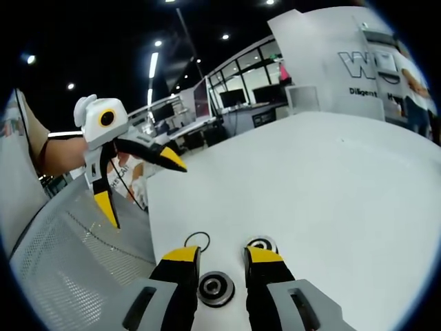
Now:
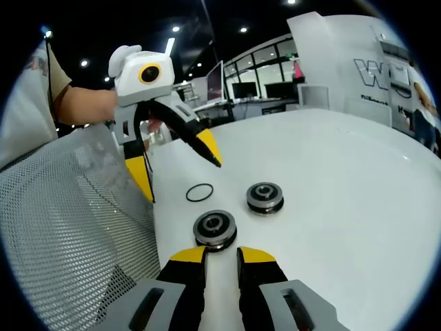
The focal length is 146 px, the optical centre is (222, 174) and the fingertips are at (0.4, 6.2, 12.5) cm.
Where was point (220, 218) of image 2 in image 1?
[218, 282]
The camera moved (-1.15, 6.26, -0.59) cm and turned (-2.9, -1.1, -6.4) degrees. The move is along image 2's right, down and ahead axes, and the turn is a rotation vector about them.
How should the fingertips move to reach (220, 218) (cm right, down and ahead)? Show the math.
Match in image 1: (218, 282)
Lens distortion: too large to triangulate
Depth: about 13.4 cm
Right of the camera: about -0.2 cm
Down from the camera: about 4.2 cm
From the fingertips = (right, down, depth) - fingertips = (-0.2, 4.2, 13.4) - (0.4, 6.2, 12.5) = (-0.6, -2.0, 0.9) cm
If I closed now, would that point be between the fingertips? no
